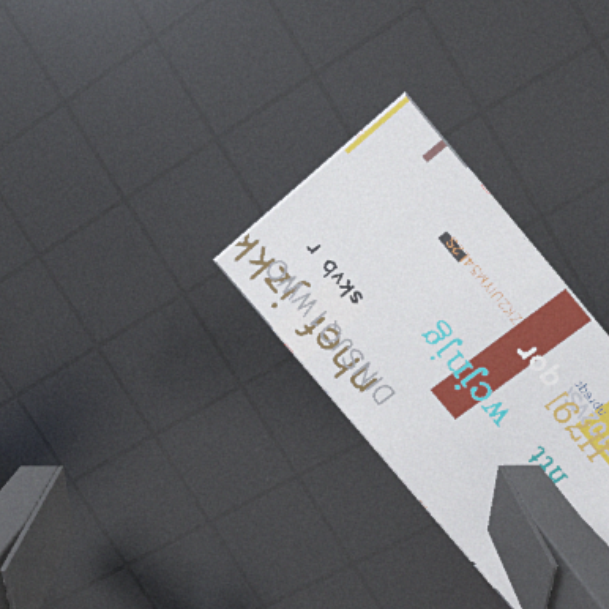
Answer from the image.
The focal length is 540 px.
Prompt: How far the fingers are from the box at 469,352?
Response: 2.5 in

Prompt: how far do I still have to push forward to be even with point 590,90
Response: 2.2 in

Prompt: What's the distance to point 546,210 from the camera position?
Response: 6.4 in

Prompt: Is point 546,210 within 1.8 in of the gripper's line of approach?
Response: nope

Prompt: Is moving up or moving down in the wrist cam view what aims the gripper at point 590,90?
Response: up

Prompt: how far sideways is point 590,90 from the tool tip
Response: right by 3.6 in

